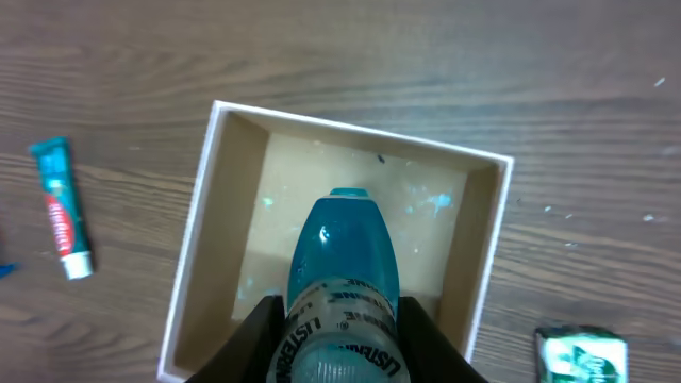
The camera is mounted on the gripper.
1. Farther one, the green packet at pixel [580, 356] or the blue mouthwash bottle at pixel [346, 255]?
the green packet
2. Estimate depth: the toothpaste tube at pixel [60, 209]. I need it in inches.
13.0 inches
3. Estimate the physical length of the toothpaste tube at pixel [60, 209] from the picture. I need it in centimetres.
14.4 centimetres
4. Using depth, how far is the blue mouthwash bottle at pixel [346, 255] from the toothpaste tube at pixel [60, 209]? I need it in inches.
13.8 inches
